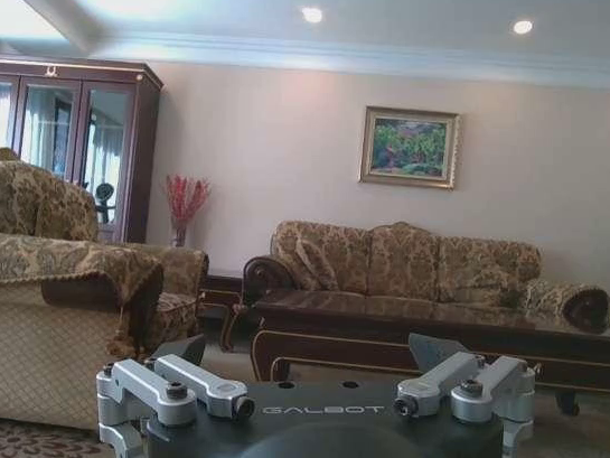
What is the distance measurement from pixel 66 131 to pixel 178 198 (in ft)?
3.449

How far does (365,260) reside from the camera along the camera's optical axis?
345.7 cm

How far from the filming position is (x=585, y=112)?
150.39 inches

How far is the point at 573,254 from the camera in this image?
12.240 ft

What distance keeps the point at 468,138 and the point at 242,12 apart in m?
2.120

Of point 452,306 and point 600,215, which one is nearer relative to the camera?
point 452,306

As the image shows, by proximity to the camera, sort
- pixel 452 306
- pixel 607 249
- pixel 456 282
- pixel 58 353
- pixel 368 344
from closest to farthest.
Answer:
pixel 58 353, pixel 368 344, pixel 452 306, pixel 456 282, pixel 607 249

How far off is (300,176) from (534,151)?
1980mm

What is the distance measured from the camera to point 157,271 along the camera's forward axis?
1530 millimetres

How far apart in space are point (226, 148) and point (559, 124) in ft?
9.278

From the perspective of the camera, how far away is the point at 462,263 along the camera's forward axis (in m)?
3.385

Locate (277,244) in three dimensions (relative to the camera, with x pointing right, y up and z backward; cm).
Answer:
(-21.8, -12.5, -344.1)

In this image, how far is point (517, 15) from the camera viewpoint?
10.671 feet

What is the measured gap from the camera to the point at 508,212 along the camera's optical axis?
377.2cm

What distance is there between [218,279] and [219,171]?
4.042 feet

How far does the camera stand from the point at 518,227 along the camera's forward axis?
375.9cm

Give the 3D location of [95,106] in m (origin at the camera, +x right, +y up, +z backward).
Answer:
(-1.683, 0.981, -3.501)

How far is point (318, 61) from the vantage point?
3.884 m

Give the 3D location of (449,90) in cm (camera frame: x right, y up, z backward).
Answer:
(123.3, 118.5, -385.5)

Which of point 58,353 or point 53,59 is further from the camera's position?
point 53,59

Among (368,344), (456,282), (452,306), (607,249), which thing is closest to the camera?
(368,344)

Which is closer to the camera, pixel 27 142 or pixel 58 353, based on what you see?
pixel 58 353

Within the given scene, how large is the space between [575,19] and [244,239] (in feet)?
9.751
